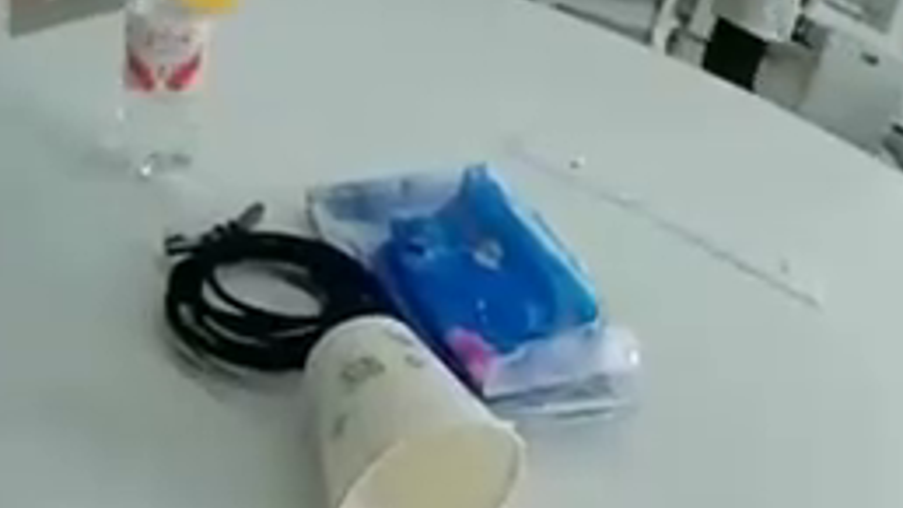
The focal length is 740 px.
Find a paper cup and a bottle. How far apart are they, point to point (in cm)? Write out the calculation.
Paper cup: pixel (421, 464), depth ≈ 25.0 cm
Bottle: pixel (166, 40), depth ≈ 41.0 cm
Offset across the image ≈ 25.7 cm
Depth offset = 41.0 − 25.0 = 16.0 cm
Distance = √(offset across the image² + depth offset²) = √(25.7² + 16.0²) = 30.3 cm
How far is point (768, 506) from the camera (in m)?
0.331
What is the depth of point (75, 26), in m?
0.673
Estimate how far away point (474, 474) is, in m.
0.262
